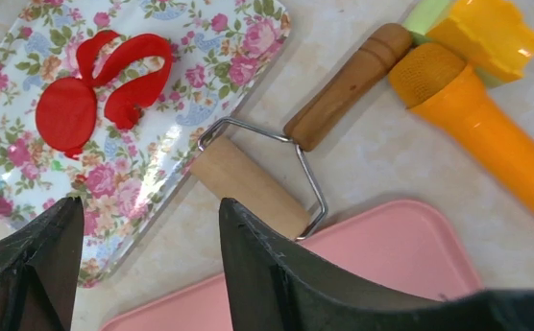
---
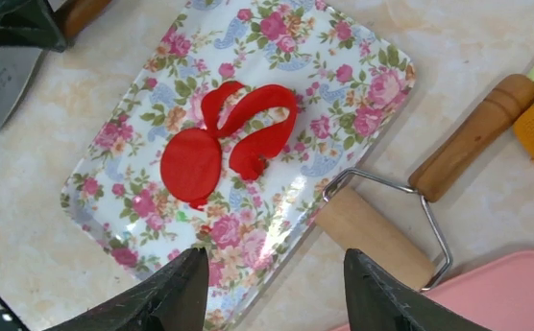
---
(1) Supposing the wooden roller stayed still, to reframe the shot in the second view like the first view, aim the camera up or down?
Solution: down
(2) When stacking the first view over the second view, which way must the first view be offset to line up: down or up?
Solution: down
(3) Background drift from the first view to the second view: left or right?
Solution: right
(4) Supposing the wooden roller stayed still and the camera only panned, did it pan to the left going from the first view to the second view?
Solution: yes
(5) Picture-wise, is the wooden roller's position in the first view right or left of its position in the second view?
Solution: left
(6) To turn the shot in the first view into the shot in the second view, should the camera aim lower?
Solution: no
